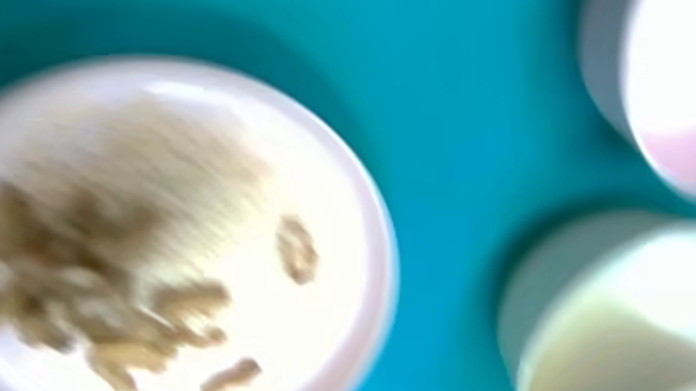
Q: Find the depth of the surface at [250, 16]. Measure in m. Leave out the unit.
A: 0.225
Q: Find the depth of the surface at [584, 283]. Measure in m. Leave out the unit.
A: 0.251
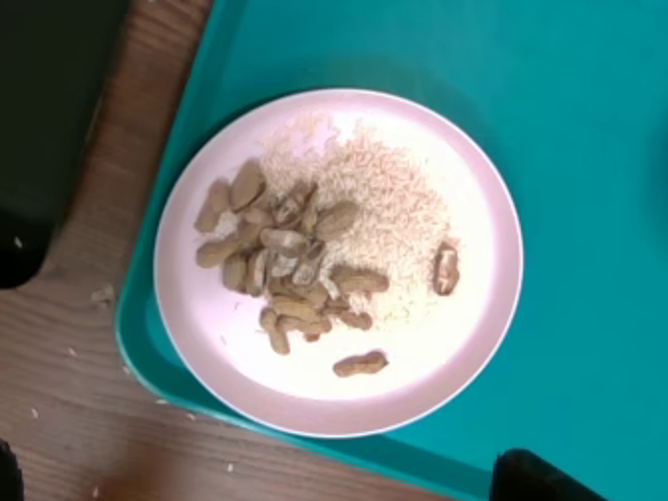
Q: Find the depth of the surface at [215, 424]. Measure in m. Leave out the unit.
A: 0.374
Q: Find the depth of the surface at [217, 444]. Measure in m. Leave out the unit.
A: 0.378
